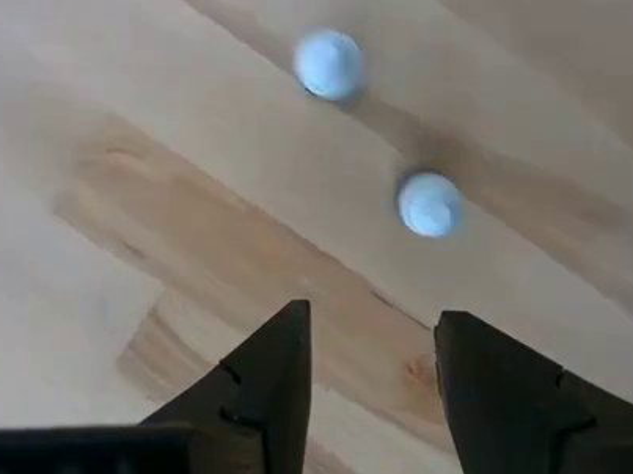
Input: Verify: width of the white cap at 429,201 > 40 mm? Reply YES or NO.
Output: NO.
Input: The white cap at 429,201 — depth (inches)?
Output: Measured from the camera, the white cap at 429,201 is 5.4 in away.
